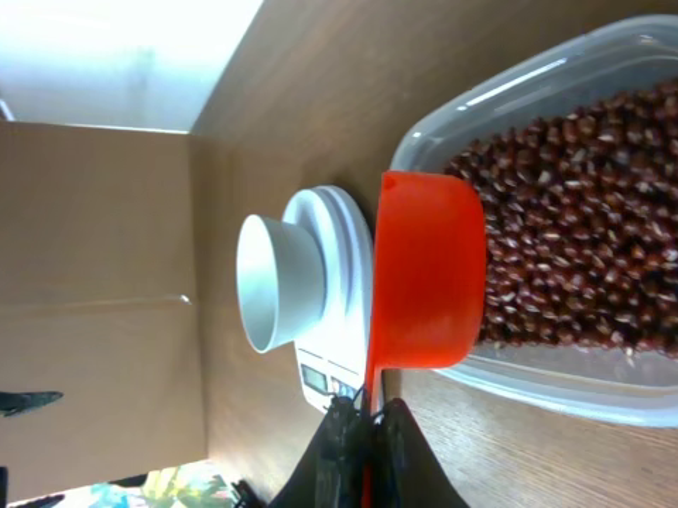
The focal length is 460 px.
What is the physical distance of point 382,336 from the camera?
0.326ft

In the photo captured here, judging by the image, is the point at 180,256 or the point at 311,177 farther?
the point at 180,256

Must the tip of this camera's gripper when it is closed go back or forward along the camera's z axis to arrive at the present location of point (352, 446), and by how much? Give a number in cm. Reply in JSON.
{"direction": "back", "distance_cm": 2.2}

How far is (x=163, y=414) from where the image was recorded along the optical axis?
3.742 feet

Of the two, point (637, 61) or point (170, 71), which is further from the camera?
point (170, 71)

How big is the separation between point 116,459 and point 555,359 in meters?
1.177

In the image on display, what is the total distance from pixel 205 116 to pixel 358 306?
30.37 inches

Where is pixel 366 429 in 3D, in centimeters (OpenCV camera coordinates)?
(0.5, 3.1, 8.1)

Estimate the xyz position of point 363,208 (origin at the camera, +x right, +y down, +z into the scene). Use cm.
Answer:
(2.3, -4.1, 40.7)

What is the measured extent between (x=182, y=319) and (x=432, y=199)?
1.145 meters

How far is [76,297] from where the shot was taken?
1.089 m

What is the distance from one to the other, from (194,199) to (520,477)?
1.025 meters

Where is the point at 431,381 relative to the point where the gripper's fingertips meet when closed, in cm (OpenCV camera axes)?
(6.0, 5.8, 23.4)

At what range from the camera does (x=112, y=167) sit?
3.698 ft

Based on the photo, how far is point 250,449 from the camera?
779mm

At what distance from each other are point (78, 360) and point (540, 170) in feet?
3.797

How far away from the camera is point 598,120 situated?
155 mm

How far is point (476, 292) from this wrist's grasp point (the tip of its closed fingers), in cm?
3.6

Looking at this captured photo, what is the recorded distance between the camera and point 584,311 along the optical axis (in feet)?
0.544

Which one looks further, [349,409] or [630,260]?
[630,260]

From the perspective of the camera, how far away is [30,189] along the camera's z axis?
1.071m

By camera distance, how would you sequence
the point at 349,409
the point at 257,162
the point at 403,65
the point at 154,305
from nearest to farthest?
the point at 349,409 → the point at 403,65 → the point at 257,162 → the point at 154,305

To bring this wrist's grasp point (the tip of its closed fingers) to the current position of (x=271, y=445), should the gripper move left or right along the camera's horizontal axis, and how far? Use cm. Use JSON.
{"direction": "left", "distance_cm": 10.3}

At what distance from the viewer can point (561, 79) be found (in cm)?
14.9

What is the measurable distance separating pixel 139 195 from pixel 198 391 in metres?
0.502

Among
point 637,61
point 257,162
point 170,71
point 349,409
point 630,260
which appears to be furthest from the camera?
point 170,71

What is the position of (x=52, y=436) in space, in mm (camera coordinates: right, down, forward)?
(-624, 401, 1054)
